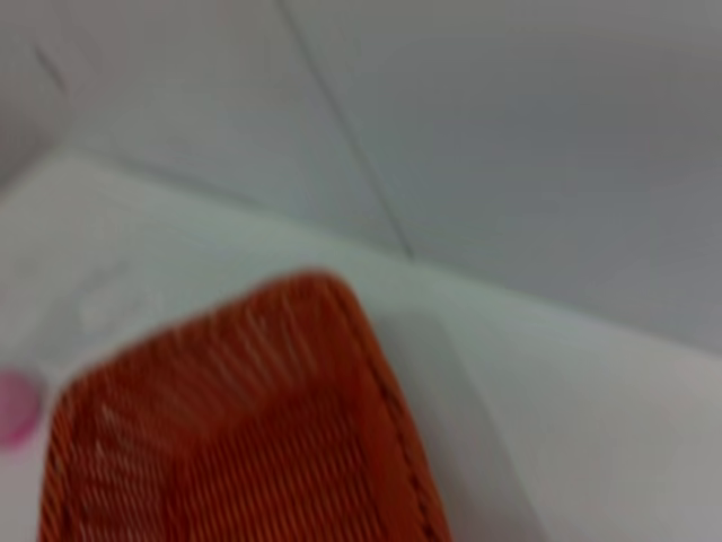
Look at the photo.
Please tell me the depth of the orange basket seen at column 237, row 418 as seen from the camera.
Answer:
about 20.1 inches
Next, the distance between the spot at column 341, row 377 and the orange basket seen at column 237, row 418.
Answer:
about 3.4 inches
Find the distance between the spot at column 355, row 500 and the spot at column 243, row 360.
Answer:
about 5.0 inches
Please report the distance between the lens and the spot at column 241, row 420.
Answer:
about 20.0 inches
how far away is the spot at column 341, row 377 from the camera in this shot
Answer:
about 19.3 inches
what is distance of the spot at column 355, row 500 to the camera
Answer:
about 17.2 inches
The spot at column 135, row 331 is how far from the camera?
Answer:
about 24.6 inches
